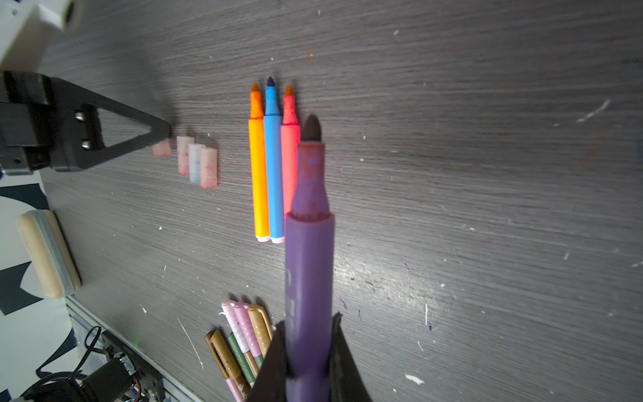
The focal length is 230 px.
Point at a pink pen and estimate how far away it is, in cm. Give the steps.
Pixel: (239, 306)
Edge pixels: (239, 302), (257, 365)
Size in pixels = √((257 − 239)² + (365 − 302)²) = 66 px
True size ≈ 7.0 cm
Distance from the camera = focal length × true size / size in pixels = 230 × 7.0 / 66 = 24.4 cm
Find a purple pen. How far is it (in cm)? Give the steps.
Pixel: (309, 219)
Edge pixels: (285, 258), (333, 259)
Size in pixels = √((333 − 285)² + (259 − 258)²) = 48 px
True size ≈ 1.5 cm
Distance from the camera = focal length × true size / size in pixels = 230 × 1.5 / 48 = 7.2 cm
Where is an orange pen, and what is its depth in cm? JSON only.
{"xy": [255, 123], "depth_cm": 17.8}
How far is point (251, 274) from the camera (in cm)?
23.8
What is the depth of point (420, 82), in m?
0.13
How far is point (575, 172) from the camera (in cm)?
11.2
